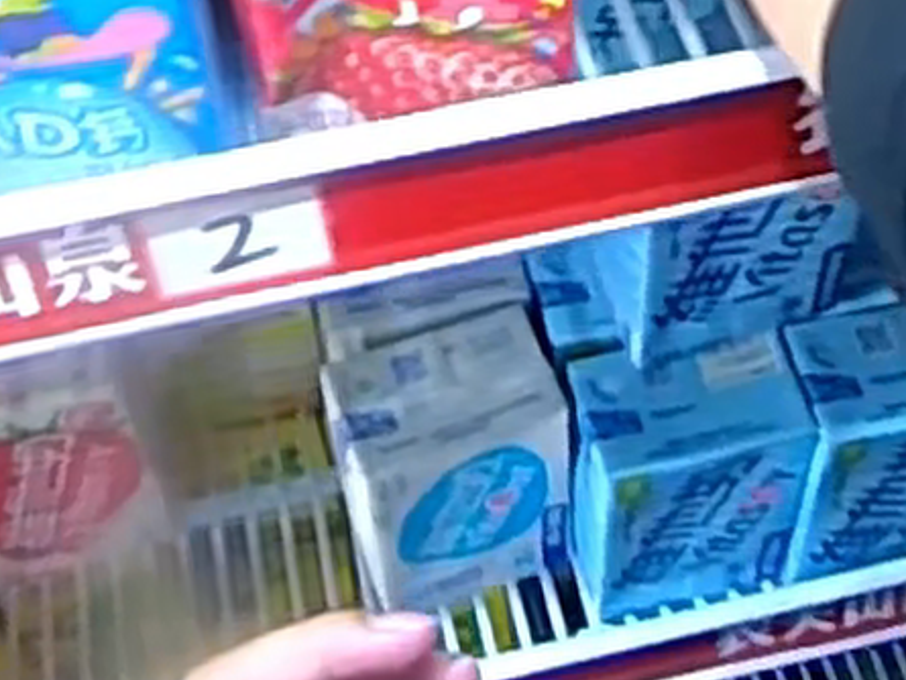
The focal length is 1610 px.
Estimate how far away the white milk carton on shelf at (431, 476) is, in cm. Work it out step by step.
Edge pixels: (417, 334), (495, 586)
Real size ≈ 8.4 cm
Apparent size = √((495 - 417)² + (586 - 334)²) = 264 px
Distance from the camera = focal length × real size / apparent size = 1610 × 8.4 / 264 = 51.2 cm
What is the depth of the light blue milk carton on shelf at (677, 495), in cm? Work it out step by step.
Edge pixels: (697, 352), (695, 605)
Real size ≈ 7.9 cm
Apparent size = √((697 - 695)² + (605 - 352)²) = 253 px
Distance from the camera = focal length × real size / apparent size = 1610 × 7.9 / 253 = 50.3 cm
